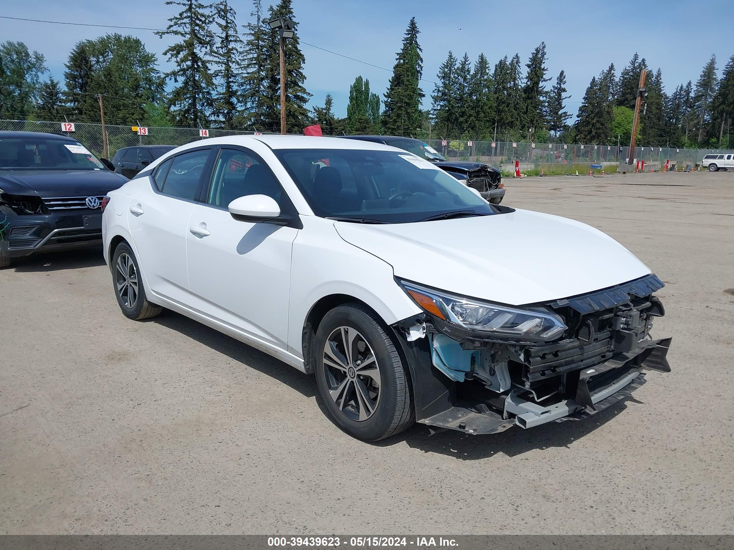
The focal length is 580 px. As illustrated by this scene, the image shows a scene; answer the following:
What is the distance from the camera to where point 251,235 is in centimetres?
396

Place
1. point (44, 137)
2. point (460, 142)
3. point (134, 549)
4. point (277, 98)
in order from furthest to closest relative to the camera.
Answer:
1. point (277, 98)
2. point (460, 142)
3. point (44, 137)
4. point (134, 549)

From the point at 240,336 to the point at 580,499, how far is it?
8.01 ft

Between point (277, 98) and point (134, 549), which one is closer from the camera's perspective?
point (134, 549)

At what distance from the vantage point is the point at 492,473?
10.1 ft

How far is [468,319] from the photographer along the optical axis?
111 inches

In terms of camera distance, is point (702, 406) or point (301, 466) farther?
point (702, 406)

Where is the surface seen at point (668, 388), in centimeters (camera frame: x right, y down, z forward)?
(212, 80, 411)

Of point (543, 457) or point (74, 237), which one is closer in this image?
point (543, 457)

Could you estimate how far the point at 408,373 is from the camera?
10.1 feet

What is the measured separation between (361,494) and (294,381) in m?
1.53

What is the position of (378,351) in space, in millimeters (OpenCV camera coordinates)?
(63, 405, 3104)

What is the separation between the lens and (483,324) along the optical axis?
2.81 metres

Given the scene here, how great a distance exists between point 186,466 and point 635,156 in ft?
209

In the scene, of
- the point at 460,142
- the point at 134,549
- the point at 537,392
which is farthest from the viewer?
the point at 460,142

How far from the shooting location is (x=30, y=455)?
3275 mm

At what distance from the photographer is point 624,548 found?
250cm

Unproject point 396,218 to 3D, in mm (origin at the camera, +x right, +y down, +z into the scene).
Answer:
(192, -370, 3805)

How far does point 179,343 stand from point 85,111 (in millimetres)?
80879

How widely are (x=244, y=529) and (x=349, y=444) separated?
34.9 inches

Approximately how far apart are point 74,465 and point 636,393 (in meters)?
3.57

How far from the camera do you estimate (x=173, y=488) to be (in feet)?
9.66

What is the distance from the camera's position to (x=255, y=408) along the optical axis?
3.84 metres
